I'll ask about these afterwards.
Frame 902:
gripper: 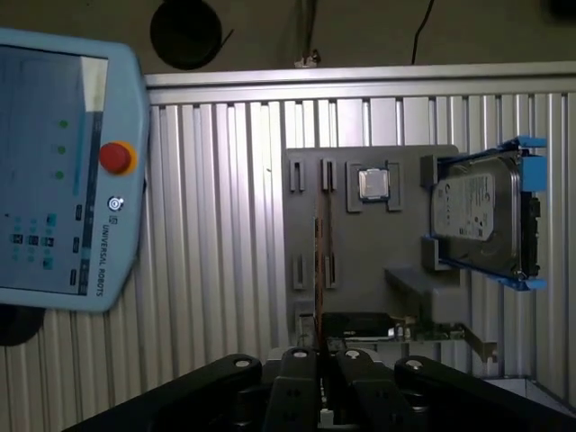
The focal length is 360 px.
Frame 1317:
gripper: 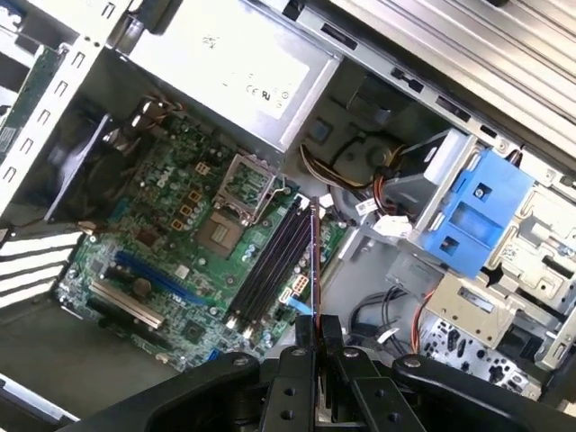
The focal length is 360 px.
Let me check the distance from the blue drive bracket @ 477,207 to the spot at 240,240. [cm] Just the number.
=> 24
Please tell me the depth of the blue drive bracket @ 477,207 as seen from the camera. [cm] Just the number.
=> 24
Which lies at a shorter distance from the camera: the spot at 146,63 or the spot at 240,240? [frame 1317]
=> spot at 146,63
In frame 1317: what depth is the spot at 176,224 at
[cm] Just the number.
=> 39
